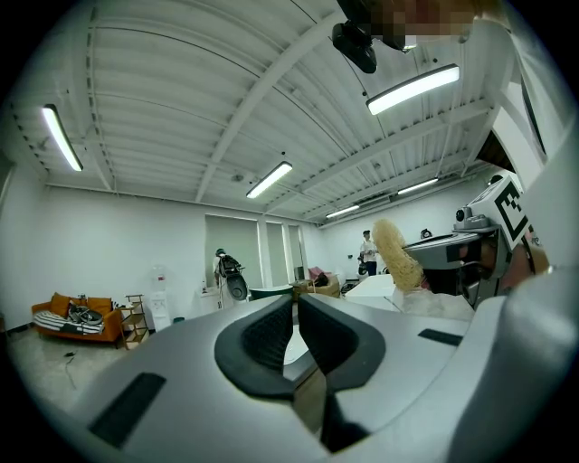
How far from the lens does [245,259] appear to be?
3.431 metres

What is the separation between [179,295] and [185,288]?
0.534 feet

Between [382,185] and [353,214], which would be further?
[353,214]

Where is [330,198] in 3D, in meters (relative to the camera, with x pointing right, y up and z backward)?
(1.210, 0.881, -3.969)

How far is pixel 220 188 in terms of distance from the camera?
2.631 metres

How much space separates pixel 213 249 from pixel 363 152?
3602 millimetres

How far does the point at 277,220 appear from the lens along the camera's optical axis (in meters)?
4.577

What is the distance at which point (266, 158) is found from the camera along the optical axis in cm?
204.4

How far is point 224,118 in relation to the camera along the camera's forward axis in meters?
1.216

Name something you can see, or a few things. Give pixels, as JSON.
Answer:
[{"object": "shared white ribbed ceiling", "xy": [180, 108]}]

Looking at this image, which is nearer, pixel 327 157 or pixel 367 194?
pixel 327 157

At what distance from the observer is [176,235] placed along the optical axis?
2266 millimetres

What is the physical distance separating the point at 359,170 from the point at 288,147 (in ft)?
5.588

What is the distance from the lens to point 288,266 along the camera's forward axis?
444.5cm

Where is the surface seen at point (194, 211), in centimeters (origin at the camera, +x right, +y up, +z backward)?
(-214.8, 36.8, -267.3)

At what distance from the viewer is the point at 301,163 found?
7.470ft

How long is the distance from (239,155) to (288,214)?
2906 millimetres

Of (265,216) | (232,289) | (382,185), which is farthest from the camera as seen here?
(265,216)
